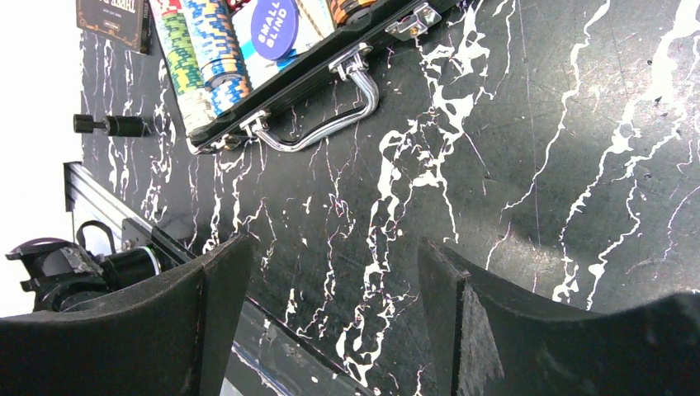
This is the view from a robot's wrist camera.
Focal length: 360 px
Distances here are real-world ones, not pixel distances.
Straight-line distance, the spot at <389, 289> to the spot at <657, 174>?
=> About 0.180 m, straight-line.
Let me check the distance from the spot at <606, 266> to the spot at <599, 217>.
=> Approximately 0.027 m.
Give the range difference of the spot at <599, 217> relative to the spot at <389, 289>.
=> Depth difference is -0.086 m.
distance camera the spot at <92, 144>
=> Somewhere near 0.573 m.
